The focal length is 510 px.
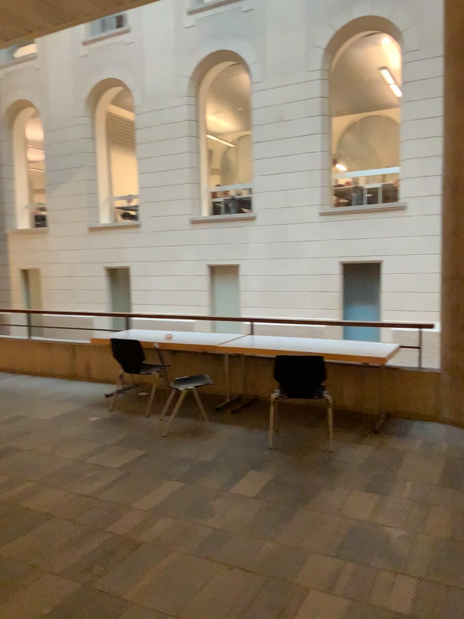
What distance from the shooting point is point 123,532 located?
3.03 metres

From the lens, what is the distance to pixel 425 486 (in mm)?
3574

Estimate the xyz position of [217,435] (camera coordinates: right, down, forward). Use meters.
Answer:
(-0.14, 1.17, 4.72)

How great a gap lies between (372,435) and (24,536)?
2938 mm

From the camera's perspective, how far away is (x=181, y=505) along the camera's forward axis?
3355 millimetres

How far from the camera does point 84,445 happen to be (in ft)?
14.7

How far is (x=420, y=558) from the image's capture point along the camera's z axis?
271 centimetres

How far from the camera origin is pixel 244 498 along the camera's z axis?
11.3 feet

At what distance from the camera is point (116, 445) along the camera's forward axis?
449 centimetres

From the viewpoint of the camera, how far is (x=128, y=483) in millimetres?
3695

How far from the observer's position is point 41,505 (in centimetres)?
338

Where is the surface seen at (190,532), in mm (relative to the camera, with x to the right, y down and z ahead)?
(-248, 1320, 3021)

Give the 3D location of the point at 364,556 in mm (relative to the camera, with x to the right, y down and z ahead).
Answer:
(704, 1324, 2736)

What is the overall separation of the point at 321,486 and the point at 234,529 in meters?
0.83
